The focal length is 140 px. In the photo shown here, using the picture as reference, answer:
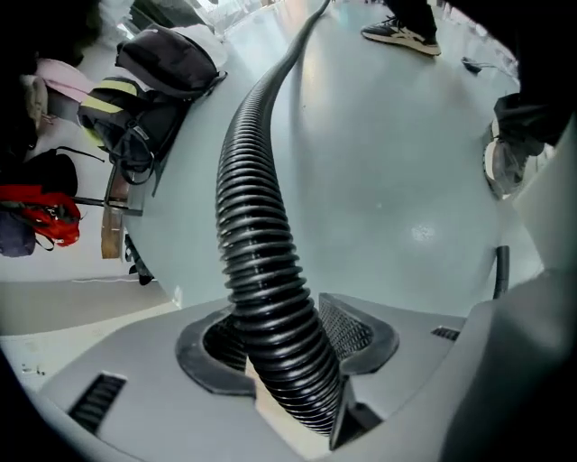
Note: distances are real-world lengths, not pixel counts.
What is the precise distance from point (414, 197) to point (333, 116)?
19.7cm

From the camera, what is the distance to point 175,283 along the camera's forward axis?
1.015 ft

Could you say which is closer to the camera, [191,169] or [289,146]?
[289,146]

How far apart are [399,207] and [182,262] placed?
1.559ft

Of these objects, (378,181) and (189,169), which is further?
(189,169)

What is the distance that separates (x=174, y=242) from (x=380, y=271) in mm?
479

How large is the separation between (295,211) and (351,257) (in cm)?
10.9

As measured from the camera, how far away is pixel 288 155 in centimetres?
22.6

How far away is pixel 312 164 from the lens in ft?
0.68

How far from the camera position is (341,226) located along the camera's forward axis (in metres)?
0.19

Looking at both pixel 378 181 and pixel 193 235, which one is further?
pixel 193 235

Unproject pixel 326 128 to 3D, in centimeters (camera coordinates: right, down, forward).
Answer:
(6.8, -17.9, 20.6)

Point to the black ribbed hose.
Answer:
(249, 226)

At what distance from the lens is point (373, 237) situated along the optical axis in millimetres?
174

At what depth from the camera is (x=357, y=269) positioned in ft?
0.58

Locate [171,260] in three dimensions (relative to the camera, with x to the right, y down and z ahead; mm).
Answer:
(-339, 91, 319)

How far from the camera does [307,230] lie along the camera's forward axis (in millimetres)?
206

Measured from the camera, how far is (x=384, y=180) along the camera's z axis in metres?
0.17
